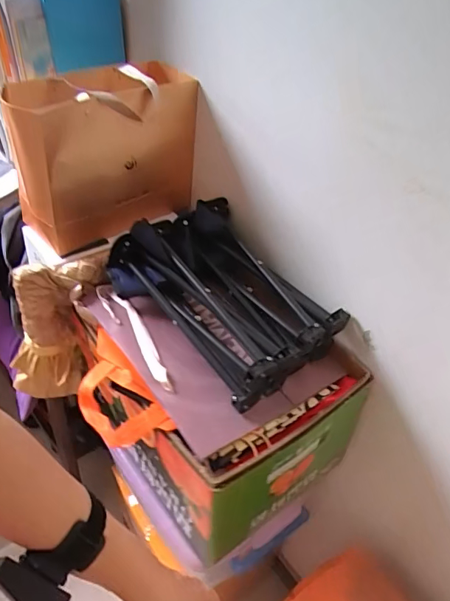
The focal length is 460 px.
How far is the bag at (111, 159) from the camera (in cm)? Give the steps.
Endpoints: (1, 110), (197, 110)
True size ≈ 33.3 cm
Apparent size = 197 − 1 = 196 px
Distance from the camera = focal length × true size ÷ apparent size = 460 × 33.3 ÷ 196 = 78.2 cm
